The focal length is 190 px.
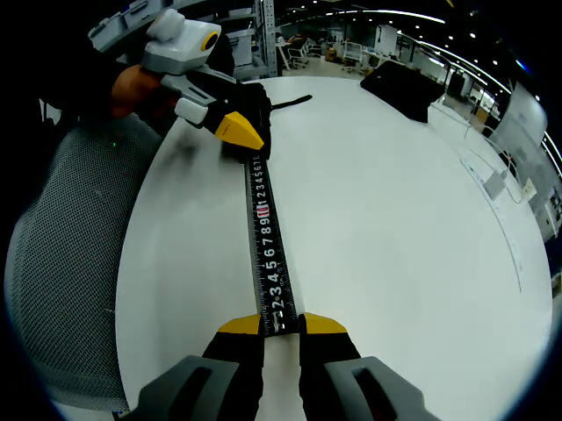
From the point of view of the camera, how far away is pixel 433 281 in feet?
0.420

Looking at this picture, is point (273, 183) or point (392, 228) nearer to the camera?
point (392, 228)

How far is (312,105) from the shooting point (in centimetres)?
28.9

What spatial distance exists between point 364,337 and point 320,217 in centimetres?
11.1

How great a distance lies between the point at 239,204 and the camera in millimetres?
179

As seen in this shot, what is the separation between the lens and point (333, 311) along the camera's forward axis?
0.413 ft

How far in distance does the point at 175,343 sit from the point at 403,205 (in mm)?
259

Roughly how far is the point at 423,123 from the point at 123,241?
0.592m

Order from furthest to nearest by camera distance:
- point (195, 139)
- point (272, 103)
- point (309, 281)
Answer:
point (272, 103)
point (195, 139)
point (309, 281)

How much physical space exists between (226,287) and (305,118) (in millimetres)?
259

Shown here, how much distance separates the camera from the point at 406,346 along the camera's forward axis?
10.3 cm

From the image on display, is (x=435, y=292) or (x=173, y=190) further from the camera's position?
(x=173, y=190)

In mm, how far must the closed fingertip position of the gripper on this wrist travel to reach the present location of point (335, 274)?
46

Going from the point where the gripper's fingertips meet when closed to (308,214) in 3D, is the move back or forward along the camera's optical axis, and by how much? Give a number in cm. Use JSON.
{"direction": "forward", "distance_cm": 4.5}

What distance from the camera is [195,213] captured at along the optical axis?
0.177m

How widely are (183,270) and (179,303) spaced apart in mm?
30

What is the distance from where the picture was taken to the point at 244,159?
208mm

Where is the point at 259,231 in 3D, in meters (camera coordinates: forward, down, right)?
(0.149, 0.008, -0.019)

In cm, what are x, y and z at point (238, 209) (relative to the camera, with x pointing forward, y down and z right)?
(17.7, -1.2, -4.3)

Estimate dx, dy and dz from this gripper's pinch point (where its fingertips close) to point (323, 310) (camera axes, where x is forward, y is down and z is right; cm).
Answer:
(0.2, 0.5, 2.7)

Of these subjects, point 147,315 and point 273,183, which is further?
point 273,183

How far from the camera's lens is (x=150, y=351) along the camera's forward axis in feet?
0.342

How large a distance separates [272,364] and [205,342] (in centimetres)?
5.4

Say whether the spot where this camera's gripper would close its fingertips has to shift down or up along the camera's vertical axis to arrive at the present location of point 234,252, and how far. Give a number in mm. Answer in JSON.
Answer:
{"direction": "up", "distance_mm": 36}

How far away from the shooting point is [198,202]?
0.605ft

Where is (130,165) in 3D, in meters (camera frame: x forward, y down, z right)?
(0.222, -0.094, -0.253)

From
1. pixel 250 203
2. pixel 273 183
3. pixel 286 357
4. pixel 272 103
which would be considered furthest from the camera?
pixel 272 103
